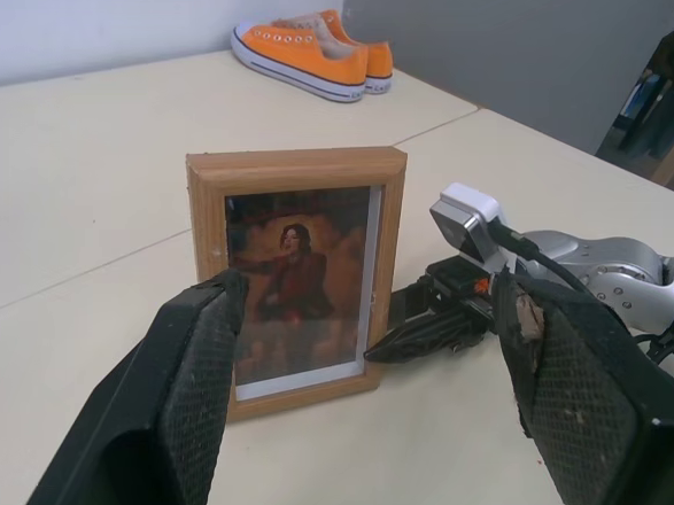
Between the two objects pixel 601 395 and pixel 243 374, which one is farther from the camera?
pixel 243 374

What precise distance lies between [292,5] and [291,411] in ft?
2.484

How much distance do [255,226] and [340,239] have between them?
0.049 metres

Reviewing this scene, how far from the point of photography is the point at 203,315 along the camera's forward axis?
77 mm

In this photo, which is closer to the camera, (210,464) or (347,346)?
(210,464)

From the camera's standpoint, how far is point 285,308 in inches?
10.02

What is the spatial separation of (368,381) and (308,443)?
0.178 ft

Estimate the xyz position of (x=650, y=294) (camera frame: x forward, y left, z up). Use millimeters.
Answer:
(291, -201, -27)

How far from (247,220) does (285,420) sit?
13.5 cm

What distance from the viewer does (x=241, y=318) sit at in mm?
102

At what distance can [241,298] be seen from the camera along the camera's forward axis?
10.1 cm

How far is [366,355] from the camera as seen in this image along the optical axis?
0.284 metres

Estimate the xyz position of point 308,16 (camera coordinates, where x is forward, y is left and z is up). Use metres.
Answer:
(0.694, 0.044, 0.364)

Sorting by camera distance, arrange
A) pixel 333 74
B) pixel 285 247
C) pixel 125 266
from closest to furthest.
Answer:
pixel 285 247 < pixel 125 266 < pixel 333 74

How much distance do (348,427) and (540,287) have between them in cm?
22.8

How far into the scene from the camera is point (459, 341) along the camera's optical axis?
1.006ft

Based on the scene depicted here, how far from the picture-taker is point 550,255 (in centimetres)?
32.6

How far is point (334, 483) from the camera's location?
0.258 meters

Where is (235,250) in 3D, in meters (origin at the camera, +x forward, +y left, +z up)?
(0.226, 0.050, 0.001)

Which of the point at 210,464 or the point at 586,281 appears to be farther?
the point at 586,281

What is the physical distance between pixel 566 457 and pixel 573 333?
2.0cm

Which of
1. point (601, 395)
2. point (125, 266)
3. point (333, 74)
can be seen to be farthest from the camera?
point (333, 74)

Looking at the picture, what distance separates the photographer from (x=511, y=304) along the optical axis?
91 millimetres
